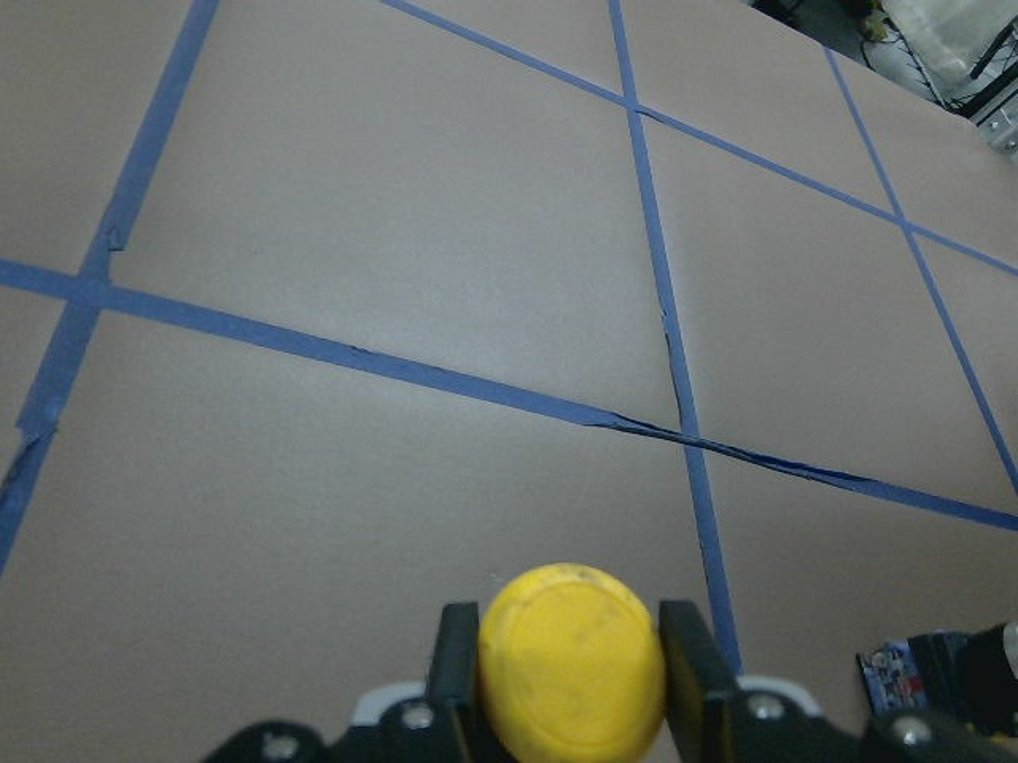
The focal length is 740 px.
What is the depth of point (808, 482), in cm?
34.6
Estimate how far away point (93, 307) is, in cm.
23.5
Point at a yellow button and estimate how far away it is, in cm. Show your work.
Location: (571, 662)
Edges: (479, 662), (664, 662)
Size in pixels = 664 - 479 = 185 px
Physical size ≈ 3.5 cm
Distance from the camera = focal length × physical size / size in pixels = 740 × 3.5 / 185 = 14.0 cm
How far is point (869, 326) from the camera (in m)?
0.444
